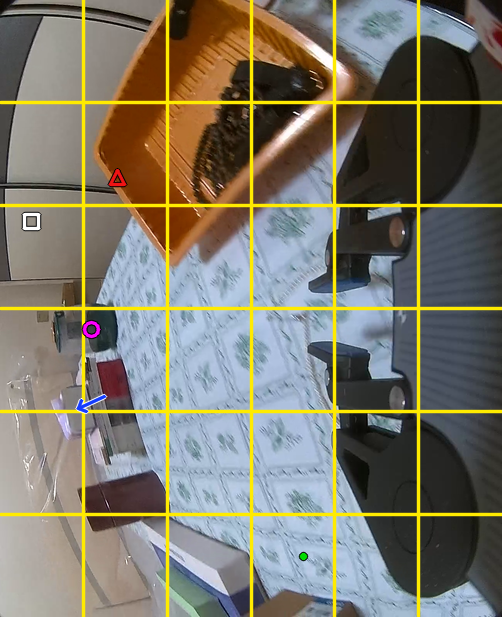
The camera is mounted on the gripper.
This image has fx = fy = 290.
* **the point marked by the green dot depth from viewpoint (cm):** 23.4
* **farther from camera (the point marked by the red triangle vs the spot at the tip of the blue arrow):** spot at the tip of the blue arrow
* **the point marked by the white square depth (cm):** 119.5
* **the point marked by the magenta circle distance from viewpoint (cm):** 61.6
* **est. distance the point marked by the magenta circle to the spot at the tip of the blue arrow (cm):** 19.4
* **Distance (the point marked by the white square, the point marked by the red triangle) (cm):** 138.4
